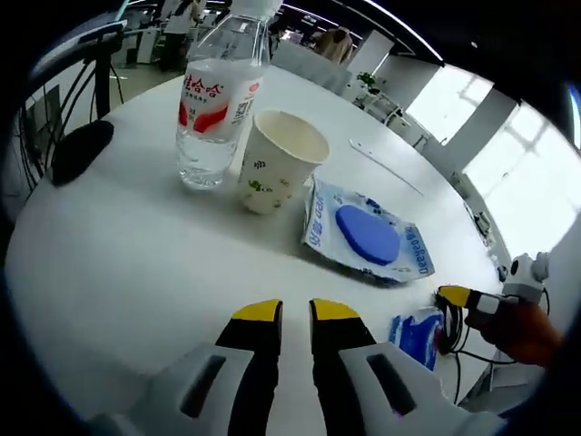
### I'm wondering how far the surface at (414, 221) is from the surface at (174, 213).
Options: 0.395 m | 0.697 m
0.395 m

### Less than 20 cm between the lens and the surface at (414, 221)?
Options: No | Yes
No

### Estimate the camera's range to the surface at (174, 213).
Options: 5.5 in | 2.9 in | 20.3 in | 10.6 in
5.5 in

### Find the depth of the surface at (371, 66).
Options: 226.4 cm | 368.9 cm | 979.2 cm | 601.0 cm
368.9 cm

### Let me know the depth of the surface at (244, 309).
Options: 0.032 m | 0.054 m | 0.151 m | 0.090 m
0.090 m

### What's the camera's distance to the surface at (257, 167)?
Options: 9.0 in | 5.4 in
5.4 in

